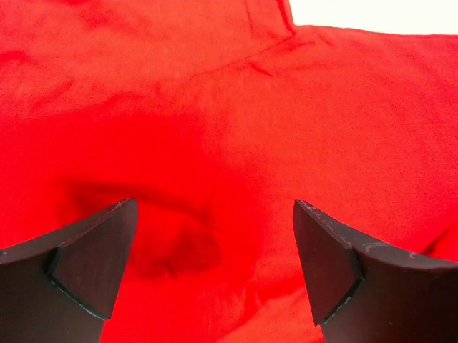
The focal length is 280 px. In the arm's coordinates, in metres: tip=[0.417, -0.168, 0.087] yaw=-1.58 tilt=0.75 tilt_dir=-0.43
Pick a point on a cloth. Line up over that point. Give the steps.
Cloth: at (217, 112)
Where the gripper would land: (184, 177)
Gap right in the picture ≈ 0.026 m
Gap up in the picture ≈ 0.048 m
Picture right, in the arm's axes = (cos(yaw), sin(yaw)) = (cos(-1.58), sin(-1.58)) = (-0.009, -1.000)
Picture up, in the arm's axes = (-sin(yaw), cos(yaw)) = (1.000, -0.009)
Move = gap right · picture right + gap up · picture up = 0.026 · (-0.009, -1.000) + 0.048 · (1.000, -0.009) = (0.048, -0.026) m
Target = tip + move = (0.417, -0.168) + (0.048, -0.026) = (0.465, -0.194) m
Length of the move = √(0.048² + (-0.026)²) = 0.055 m
Already lined up (within 0.02 m)? 0.055 ≥ 0.02, so no
